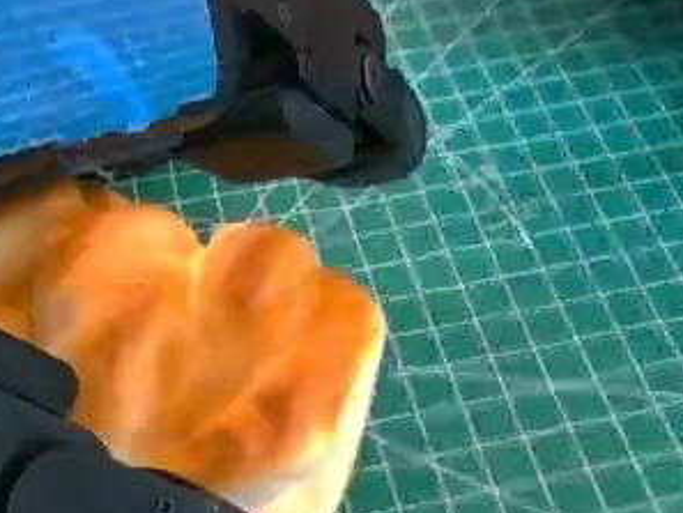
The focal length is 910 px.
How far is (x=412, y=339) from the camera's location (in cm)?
20.1

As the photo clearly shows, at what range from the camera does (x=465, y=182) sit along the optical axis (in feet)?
0.759

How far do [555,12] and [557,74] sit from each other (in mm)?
26

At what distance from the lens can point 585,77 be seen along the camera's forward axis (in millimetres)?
257

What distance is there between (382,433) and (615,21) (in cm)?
14.9

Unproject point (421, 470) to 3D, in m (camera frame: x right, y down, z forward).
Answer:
(0.016, 0.043, 0.182)

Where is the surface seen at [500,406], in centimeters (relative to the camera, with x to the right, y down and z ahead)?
(3.3, 3.2, 19.2)

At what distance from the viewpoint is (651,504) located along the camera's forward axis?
0.592ft

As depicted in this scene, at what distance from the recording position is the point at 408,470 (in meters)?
0.182

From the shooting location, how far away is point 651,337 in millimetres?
205

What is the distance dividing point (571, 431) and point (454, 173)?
74 mm

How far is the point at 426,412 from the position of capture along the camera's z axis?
190mm

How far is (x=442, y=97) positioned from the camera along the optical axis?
25.0 centimetres

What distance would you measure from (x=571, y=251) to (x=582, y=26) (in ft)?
0.269

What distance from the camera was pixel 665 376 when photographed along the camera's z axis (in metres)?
0.199

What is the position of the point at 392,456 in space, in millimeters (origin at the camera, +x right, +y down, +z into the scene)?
(10, 41, 183)

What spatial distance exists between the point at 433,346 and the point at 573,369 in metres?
0.030

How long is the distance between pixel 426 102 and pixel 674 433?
10.7 centimetres
